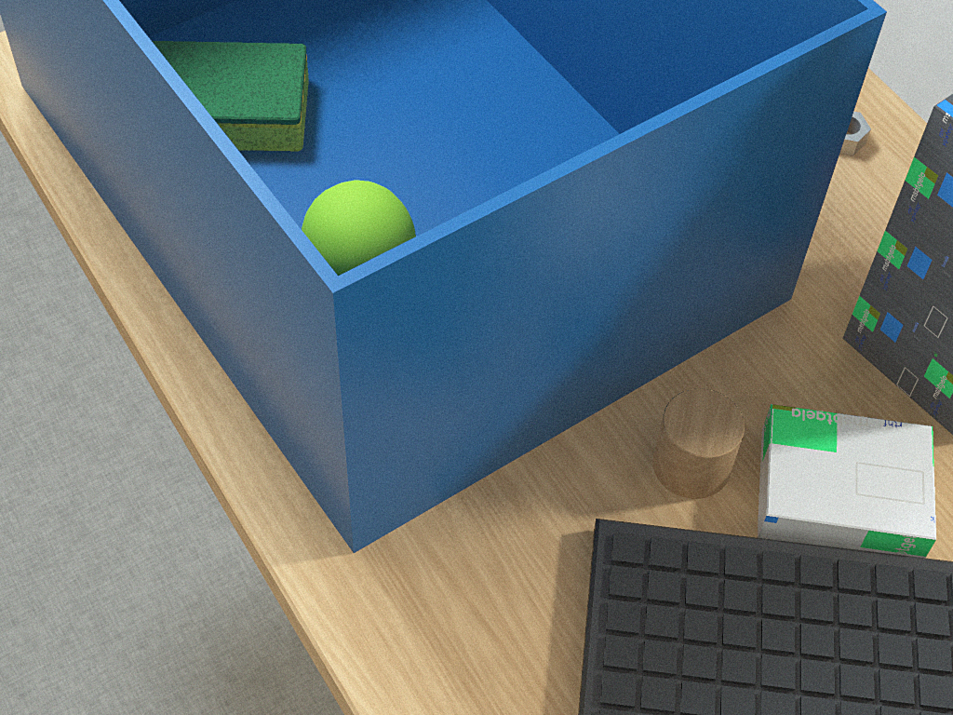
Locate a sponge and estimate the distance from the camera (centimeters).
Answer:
[247, 88], 91.3 centimeters

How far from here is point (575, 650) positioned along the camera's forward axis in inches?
29.27

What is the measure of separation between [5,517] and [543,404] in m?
0.882

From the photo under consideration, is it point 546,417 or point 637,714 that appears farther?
point 546,417

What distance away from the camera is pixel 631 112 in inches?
36.11

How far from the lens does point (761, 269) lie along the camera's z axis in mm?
819

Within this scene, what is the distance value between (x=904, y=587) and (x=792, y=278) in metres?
0.194

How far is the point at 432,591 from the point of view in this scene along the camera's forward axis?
759 millimetres

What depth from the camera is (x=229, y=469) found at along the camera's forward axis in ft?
2.615

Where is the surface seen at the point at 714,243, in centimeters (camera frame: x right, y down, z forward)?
(12.1, -5.8, 76.1)

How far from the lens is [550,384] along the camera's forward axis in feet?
2.510

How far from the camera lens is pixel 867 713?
2.333 feet

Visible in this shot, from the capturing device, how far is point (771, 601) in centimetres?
74.3

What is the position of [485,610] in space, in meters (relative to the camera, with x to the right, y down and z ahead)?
(0.004, 0.127, 0.754)

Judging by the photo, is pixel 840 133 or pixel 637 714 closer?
pixel 637 714

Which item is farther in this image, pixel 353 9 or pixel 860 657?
pixel 353 9

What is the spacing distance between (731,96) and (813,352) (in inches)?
9.15

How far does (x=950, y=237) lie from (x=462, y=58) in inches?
14.37
